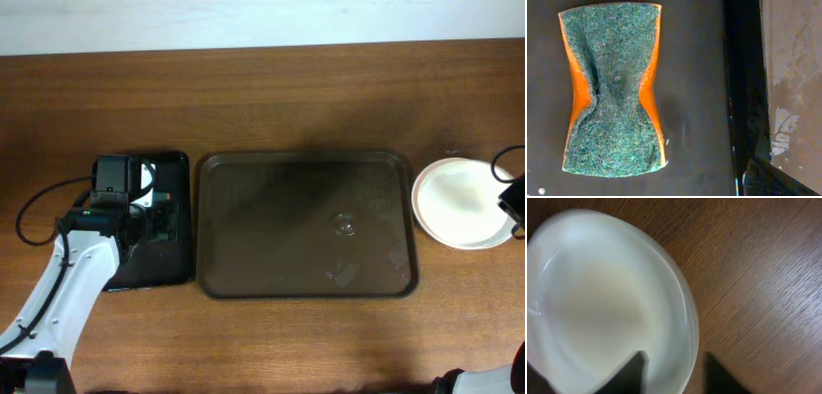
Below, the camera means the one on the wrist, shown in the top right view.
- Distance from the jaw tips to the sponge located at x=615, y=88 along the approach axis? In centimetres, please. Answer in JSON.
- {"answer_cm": 5.4}
